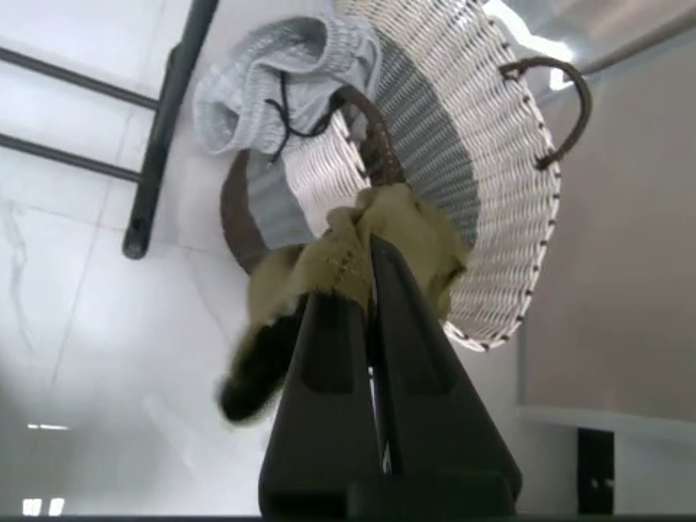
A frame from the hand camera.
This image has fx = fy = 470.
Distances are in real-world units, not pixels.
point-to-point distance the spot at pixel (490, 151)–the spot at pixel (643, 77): 60.4 centimeters
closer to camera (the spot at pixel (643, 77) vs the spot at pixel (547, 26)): the spot at pixel (643, 77)
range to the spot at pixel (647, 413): 91.9 centimeters
